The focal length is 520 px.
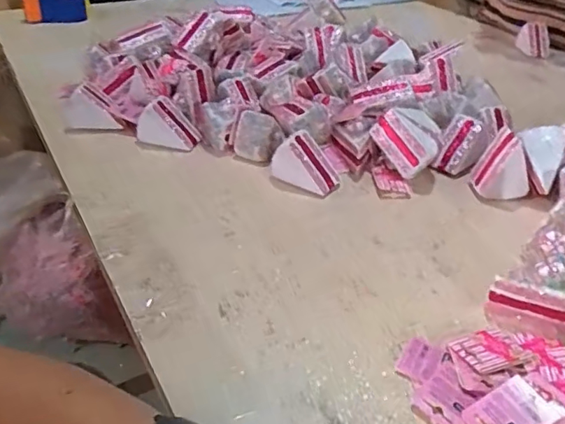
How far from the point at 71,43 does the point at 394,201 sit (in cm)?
104.1

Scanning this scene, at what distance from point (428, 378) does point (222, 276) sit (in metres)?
0.236

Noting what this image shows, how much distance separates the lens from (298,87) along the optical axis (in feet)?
2.760

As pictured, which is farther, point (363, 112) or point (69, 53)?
point (69, 53)

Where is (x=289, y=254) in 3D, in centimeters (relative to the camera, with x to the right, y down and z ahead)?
(0.9, 5.0, 60.6)

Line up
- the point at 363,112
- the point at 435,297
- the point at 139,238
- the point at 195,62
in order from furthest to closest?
the point at 195,62, the point at 363,112, the point at 139,238, the point at 435,297

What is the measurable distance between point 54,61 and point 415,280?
3.968 feet

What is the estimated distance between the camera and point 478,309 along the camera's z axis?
1.761ft

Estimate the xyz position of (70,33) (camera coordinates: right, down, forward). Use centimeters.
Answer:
(-55.7, -47.0, 136.2)

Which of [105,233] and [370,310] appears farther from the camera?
[105,233]

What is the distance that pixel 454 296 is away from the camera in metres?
0.556

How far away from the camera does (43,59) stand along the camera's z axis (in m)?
1.401

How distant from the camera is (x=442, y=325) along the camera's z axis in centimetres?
51.4

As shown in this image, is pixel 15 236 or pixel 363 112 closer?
pixel 363 112

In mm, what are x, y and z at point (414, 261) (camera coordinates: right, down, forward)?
(153, 57, 602)

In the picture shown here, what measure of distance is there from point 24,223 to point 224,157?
92.2 centimetres

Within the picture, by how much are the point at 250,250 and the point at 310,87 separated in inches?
13.82

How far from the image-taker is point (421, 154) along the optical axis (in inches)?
28.39

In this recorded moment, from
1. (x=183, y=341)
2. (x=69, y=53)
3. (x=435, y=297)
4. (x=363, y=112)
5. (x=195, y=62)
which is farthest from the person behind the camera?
(x=69, y=53)

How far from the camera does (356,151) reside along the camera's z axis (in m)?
0.740

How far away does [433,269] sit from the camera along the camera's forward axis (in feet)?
1.942

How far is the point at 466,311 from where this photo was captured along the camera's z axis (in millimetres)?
536

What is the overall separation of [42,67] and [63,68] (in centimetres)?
8.1
